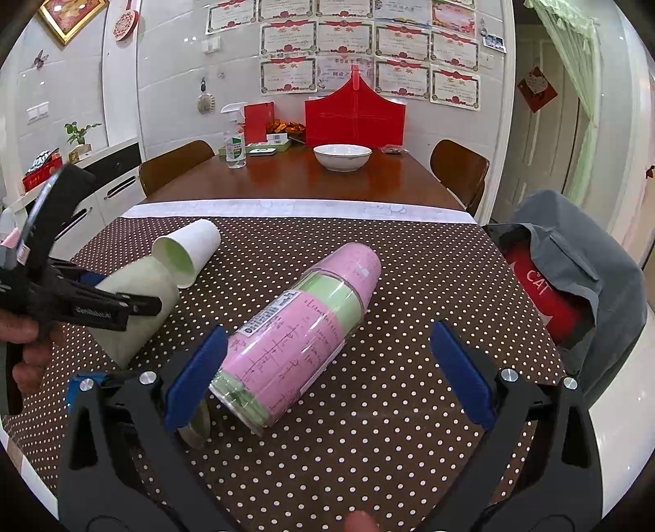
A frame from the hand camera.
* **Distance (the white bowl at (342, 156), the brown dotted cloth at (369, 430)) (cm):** 62
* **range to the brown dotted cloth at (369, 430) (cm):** 16
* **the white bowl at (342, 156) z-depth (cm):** 63
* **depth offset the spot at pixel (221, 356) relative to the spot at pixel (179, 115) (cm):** -98
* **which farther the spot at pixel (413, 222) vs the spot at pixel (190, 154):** spot at pixel (190, 154)
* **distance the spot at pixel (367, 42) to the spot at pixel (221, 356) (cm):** 130
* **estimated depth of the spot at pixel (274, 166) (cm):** 75
